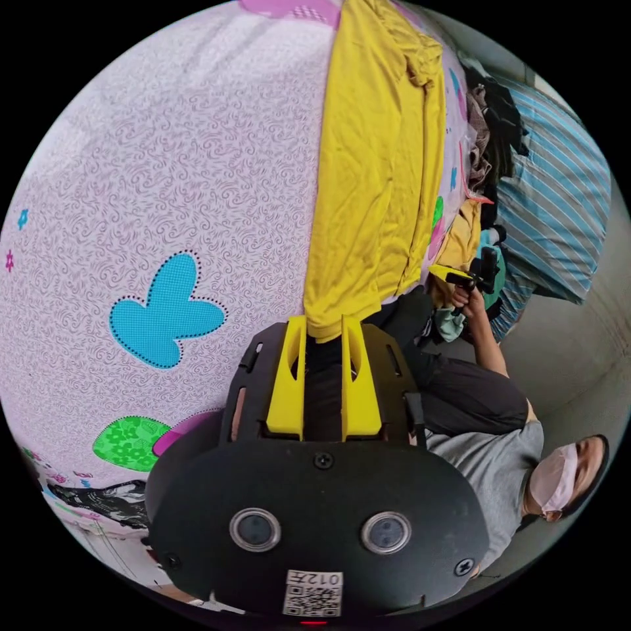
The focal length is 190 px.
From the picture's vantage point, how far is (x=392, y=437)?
0.057 meters

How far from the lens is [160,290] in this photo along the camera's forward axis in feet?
0.373

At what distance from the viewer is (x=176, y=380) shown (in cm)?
15.7

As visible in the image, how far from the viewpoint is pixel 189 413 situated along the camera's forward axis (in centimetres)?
18.6

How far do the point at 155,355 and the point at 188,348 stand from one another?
0.034m

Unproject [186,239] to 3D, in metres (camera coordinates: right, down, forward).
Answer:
(-0.099, -0.061, 0.111)

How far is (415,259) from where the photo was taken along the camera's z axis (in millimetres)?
381

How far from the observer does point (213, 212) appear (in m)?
0.115

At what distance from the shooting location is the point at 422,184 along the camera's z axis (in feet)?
0.893

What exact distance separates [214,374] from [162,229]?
0.159 m

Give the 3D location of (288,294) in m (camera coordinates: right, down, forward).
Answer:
(-0.032, -0.030, 0.208)

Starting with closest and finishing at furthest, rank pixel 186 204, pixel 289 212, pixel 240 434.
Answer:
pixel 240 434, pixel 186 204, pixel 289 212

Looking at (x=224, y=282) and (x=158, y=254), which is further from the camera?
(x=224, y=282)

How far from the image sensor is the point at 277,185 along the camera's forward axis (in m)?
0.135

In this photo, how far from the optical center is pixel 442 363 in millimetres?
408

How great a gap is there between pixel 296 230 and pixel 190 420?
0.891 feet

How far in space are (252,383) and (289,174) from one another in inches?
6.69

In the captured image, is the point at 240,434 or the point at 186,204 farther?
the point at 186,204

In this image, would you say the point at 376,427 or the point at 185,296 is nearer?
the point at 376,427

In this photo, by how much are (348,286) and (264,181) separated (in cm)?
17.2

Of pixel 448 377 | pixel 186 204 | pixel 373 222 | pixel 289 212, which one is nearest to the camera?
pixel 186 204

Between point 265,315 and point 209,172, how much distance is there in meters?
0.149

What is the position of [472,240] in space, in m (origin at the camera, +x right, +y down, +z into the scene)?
(0.661, -0.340, 0.572)
